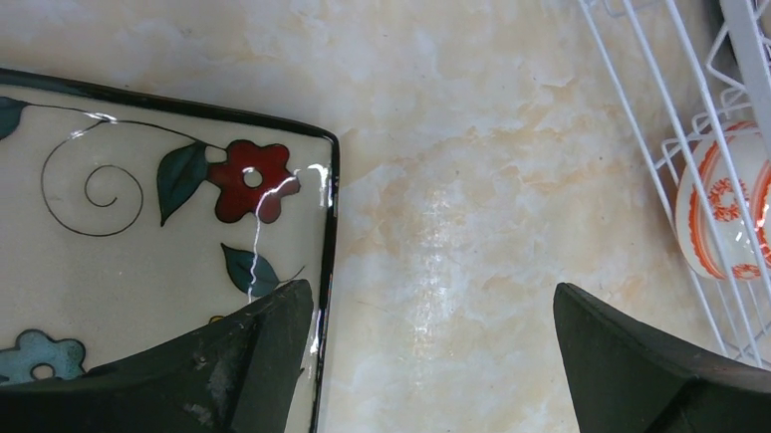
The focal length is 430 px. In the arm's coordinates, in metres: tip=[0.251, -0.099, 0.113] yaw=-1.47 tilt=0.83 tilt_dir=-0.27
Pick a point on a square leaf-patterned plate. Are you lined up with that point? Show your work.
Square leaf-patterned plate: pixel (168, 213)
Spot straight below the gripper: (362, 255)
Gap right in the picture ≈ -0.092 m
Gap up in the picture ≈ 0.025 m
Picture right, in the arm's axes = (cos(yaw), sin(yaw)) = (cos(-1.47), sin(-1.47)) = (0.101, -0.995)
Picture up, in the arm's axes = (-sin(yaw), cos(yaw)) = (0.995, 0.101)
Move = gap right * picture right + gap up * picture up = -0.092 * (0.101, -0.995) + 0.025 * (0.995, 0.101) = (0.016, 0.094) m
Goal = tip + move = (0.251, -0.099) + (0.016, 0.094) = (0.267, -0.005) m
Length of the move = sqrt(0.016^2 + 0.094^2) = 0.095 m
Lined up (within 0.02 m)? 0.095 >= 0.02, so no
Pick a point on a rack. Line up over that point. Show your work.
Rack: pixel (758, 311)
Spot straight below the gripper: (362, 255)
Gap right in the picture ≈ 0.358 m
Gap up in the picture ≈ -0.068 m
Picture right, in the arm's axes = (cos(yaw), sin(yaw)) = (cos(-1.47), sin(-1.47)) = (0.101, -0.995)
Picture up, in the arm's axes = (-sin(yaw), cos(yaw)) = (0.995, 0.101)
Move = gap right * picture right + gap up * picture up = 0.358 * (0.101, -0.995) + (-0.068) * (0.995, 0.101) = (-0.032, -0.363) m
Goal = tip + move = (0.251, -0.099) + (-0.032, -0.363) = (0.219, -0.462) m
Length of the move = sqrt((-0.032)^2 + (-0.363)^2) = 0.364 m
Lined up before moving (within 0.02 m)? 0.364 >= 0.02, so no
